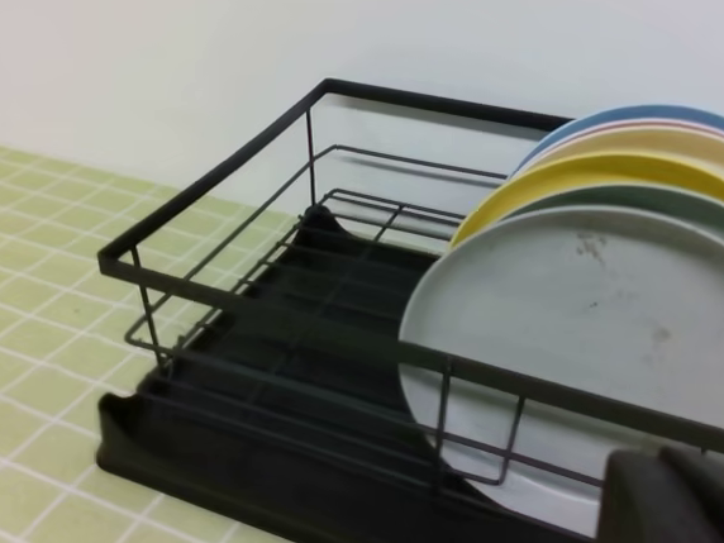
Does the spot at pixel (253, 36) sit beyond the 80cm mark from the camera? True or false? false
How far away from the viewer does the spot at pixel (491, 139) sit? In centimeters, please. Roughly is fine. I'd say 58cm.
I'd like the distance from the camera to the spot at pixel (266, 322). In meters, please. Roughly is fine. Somewhere near 0.37m.
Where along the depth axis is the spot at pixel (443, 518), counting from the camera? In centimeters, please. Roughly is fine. The spot at pixel (443, 518) sits about 41cm away.
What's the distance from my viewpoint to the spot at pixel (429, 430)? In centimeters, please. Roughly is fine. Maybe 39cm.
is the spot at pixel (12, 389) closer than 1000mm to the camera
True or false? true
